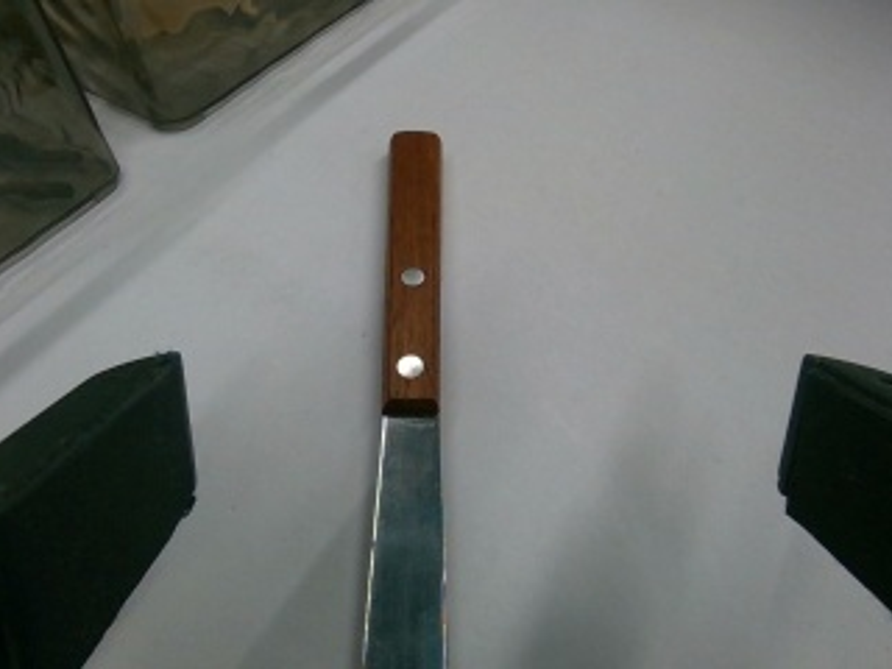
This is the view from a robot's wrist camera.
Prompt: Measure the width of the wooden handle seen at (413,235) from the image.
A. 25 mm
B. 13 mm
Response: B.

